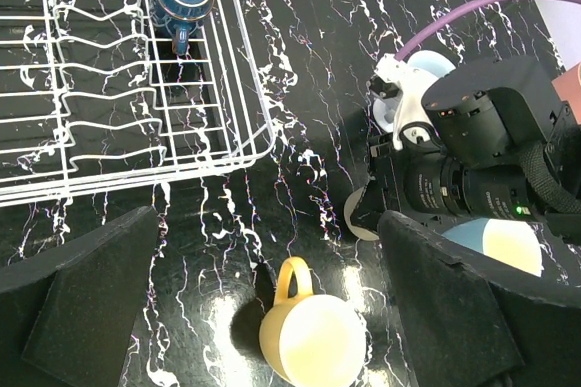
the mug at (182, 0) ahead of fingertips along the gripper's axis ... 30.7 centimeters
TCP approach offset of the rack at (75, 102) ... 25.3 centimeters
sideways offset of the rack at (75, 102) from fingertips ... 21.9 centimeters to the left
